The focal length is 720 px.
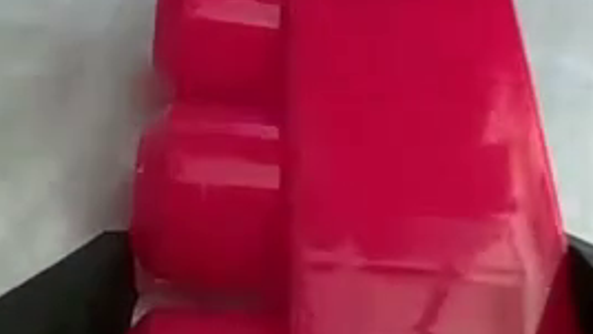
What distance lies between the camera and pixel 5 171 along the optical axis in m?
0.120

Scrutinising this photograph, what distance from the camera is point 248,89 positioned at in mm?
112

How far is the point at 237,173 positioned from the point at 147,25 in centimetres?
6.1

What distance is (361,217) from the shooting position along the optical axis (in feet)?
0.308

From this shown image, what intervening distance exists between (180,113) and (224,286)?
26 millimetres

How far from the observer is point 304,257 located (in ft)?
0.294

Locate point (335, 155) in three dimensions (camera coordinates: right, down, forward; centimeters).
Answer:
(0.5, -0.2, 9.8)

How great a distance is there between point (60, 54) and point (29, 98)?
0.012 meters

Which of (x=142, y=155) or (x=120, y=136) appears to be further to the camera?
(x=120, y=136)

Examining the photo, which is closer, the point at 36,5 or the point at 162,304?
the point at 162,304

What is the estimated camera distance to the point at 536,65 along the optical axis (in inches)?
7.30

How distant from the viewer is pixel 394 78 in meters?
0.107

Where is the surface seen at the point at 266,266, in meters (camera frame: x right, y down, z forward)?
(-0.004, 0.013, 0.096)

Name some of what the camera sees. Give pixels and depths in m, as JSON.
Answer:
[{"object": "red brick", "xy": [352, 235], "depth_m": 0.092}]

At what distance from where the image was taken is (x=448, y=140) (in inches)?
4.05

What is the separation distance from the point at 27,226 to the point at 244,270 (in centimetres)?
4.3

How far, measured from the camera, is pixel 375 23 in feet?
0.367
